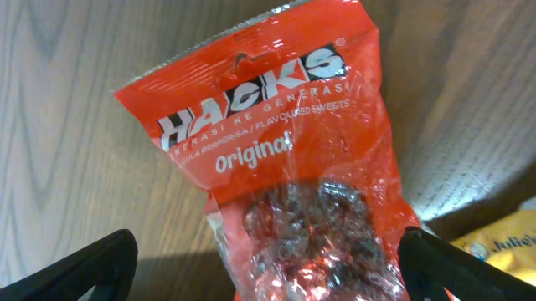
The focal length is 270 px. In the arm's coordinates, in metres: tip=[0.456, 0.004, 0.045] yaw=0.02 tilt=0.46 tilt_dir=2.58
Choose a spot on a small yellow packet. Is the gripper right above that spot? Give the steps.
Small yellow packet: pixel (501, 243)
Spot straight below the gripper: (275, 236)
Error right in the image: about 0.079 m
Error up in the image: about -0.002 m
Image right, in the arm's axes = (cos(yaw), sin(yaw)) = (cos(0.02), sin(0.02)) = (1.000, 0.020)
Image up, in the arm's axes = (-sin(yaw), cos(yaw)) = (-0.020, 1.000)
Move = error right * image right + error up * image up = 0.079 * (1.000, 0.020) + (-0.002) * (-0.020, 1.000) = (0.079, 0.000) m
Goal = tip + move = (0.456, 0.004) + (0.079, 0.000) = (0.535, 0.004) m
Length of the move = sqrt(0.079^2 + 0.000^2) = 0.079 m
Lined up (within 0.02 m)? 0.079 >= 0.02, so no
